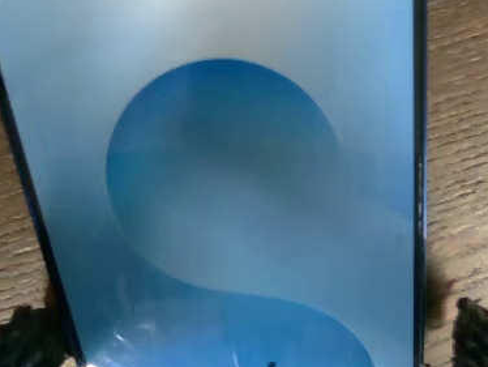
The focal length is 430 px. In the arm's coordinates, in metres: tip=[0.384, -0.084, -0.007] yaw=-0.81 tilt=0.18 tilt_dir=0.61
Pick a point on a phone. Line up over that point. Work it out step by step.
Phone: pixel (205, 67)
Where the gripper would land: (256, 329)
Gap right in the picture ≈ -0.009 m
Gap up in the picture ≈ 0.057 m
Picture right, in the arm's axes = (cos(yaw), sin(yaw)) = (cos(-0.81), sin(-0.81)) = (0.689, -0.724)
Picture up, in the arm's axes = (-sin(yaw), cos(yaw)) = (0.724, 0.689)
Move = gap right × picture right + gap up × picture up = -0.009 × (0.689, -0.724) + 0.057 × (0.724, 0.689) = (0.035, 0.046) m
Target = tip + move = (0.384, -0.084) + (0.035, 0.046) = (0.419, -0.038) m
Length of the move = √(0.035² + 0.046²) = 0.058 m
Lined up before moving (within 0.02 m)? 0.058 ≥ 0.02, so no
